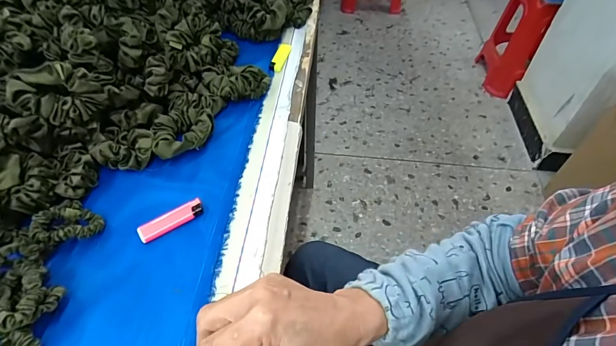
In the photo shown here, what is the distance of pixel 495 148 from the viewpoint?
69.60 inches

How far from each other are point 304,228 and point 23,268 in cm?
104.0

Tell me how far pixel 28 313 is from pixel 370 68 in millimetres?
2158

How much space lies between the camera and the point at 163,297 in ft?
1.31

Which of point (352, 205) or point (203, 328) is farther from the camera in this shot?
point (352, 205)

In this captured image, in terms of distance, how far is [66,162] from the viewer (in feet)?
1.66

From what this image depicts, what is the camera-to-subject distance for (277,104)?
62.1 cm

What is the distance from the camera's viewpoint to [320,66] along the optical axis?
2.23 meters

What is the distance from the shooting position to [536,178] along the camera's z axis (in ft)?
5.30

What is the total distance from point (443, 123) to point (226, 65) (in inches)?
59.31

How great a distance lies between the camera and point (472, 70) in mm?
2358

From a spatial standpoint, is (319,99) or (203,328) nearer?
(203,328)

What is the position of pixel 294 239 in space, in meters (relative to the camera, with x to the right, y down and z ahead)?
(-0.050, 0.246, 1.343)

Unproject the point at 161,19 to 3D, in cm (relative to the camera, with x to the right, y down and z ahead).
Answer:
(-26.6, -27.8, 65.7)

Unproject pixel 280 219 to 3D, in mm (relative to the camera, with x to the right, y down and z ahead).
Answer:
(-36, 61, 476)

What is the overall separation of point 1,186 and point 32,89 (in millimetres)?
126

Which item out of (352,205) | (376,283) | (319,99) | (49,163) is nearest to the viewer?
(376,283)

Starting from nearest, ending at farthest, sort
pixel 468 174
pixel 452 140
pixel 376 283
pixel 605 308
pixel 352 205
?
pixel 605 308, pixel 376 283, pixel 352 205, pixel 468 174, pixel 452 140

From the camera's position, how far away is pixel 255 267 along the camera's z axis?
41.4cm

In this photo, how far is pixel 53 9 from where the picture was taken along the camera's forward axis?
58.4 cm

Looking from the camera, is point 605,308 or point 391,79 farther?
point 391,79

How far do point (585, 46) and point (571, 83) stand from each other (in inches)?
5.93

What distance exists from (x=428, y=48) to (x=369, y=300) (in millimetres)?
2560
